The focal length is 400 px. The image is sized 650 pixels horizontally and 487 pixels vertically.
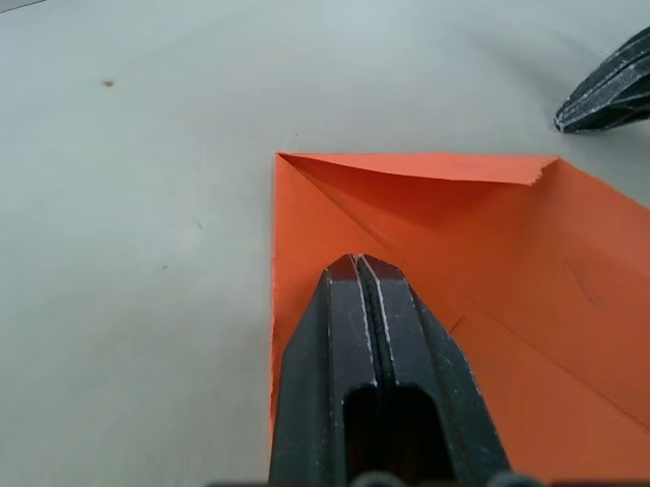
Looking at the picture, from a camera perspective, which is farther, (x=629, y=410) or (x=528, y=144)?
(x=528, y=144)

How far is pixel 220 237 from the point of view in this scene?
113 mm

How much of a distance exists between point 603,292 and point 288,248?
3.55 inches

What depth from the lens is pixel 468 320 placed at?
102 millimetres

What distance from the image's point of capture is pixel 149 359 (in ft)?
0.301

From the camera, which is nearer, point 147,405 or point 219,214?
point 147,405

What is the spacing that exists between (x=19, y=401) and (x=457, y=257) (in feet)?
0.362

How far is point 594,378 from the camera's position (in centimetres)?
9.8

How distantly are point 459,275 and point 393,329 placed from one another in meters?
0.054

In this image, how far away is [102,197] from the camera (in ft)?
0.392

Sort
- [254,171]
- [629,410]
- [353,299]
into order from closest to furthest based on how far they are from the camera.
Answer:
[353,299]
[629,410]
[254,171]

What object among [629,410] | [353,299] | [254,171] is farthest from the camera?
[254,171]

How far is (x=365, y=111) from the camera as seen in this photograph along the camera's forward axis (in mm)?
162

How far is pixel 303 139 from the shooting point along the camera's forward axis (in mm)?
143

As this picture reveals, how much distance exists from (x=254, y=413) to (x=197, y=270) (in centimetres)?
4.0

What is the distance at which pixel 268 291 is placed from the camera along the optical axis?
0.339ft

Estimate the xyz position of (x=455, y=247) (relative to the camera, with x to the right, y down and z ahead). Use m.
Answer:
(0.037, 0.001, 0.116)

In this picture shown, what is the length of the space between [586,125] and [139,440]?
0.197 m

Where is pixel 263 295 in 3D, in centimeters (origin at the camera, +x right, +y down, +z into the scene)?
(-1.6, 1.4, 10.3)

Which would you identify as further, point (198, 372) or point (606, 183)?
point (606, 183)

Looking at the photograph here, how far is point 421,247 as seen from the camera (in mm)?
114

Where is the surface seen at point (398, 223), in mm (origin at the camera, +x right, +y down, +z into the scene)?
(21, -6, 117)
